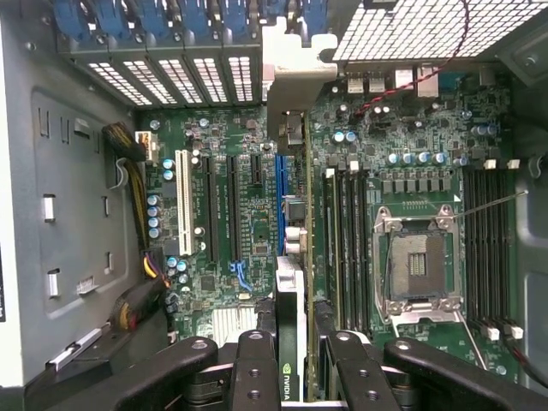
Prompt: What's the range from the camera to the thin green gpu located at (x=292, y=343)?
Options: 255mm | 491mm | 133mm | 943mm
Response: 133mm

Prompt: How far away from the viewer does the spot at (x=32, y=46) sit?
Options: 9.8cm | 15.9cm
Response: 15.9cm

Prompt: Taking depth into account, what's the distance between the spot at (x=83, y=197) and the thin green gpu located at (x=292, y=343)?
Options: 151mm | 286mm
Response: 151mm

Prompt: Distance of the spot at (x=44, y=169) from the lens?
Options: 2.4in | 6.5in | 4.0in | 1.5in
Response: 6.5in

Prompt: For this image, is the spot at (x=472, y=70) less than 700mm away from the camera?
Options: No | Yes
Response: Yes

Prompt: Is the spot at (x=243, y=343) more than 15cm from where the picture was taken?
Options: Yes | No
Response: No

